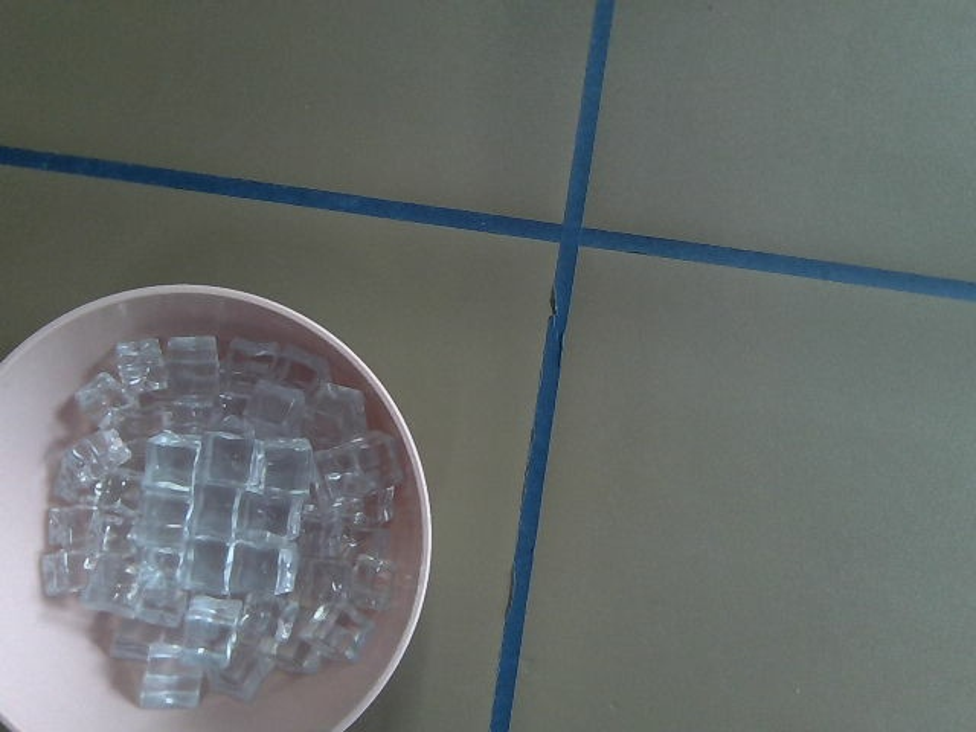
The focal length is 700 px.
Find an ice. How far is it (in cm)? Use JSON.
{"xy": [141, 365], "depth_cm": 32.8}
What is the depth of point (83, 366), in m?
0.321
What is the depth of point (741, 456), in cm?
37.8
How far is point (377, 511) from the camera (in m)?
0.334
